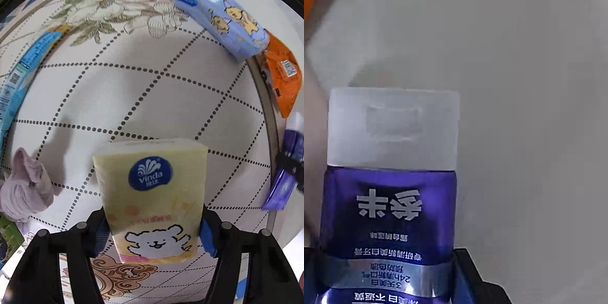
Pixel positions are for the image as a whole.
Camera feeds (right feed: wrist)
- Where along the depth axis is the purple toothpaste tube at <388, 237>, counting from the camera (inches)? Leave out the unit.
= 3.8
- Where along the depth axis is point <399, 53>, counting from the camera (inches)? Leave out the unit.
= 5.1
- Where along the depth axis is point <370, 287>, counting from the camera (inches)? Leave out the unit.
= 3.7
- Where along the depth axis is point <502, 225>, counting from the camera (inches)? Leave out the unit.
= 5.7
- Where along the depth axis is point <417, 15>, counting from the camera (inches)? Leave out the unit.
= 5.2
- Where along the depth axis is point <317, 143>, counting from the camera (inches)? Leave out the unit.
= 4.8
